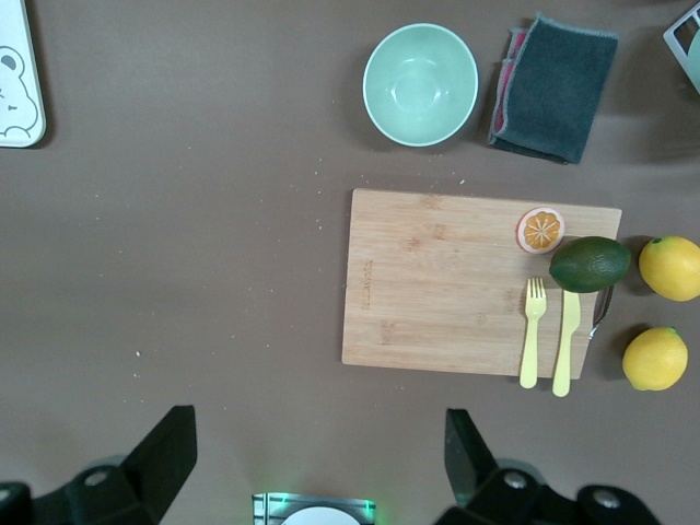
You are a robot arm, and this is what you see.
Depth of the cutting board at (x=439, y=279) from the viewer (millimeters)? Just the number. 539
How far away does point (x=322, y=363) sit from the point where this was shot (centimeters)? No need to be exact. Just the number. 60
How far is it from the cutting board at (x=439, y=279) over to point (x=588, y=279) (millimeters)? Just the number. 170
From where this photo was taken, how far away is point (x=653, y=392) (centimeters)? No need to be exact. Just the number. 59
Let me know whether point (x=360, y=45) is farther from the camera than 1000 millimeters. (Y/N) N
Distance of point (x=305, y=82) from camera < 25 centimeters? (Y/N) N
